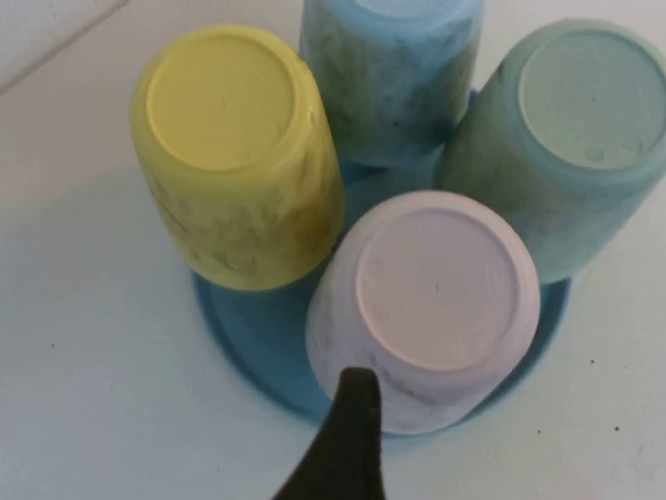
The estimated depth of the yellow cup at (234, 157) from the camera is 0.18 metres.
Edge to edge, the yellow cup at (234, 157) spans 0.06 metres.
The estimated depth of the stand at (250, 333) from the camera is 0.33 metres.
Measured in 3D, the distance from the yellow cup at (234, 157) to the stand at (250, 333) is 0.17 metres.
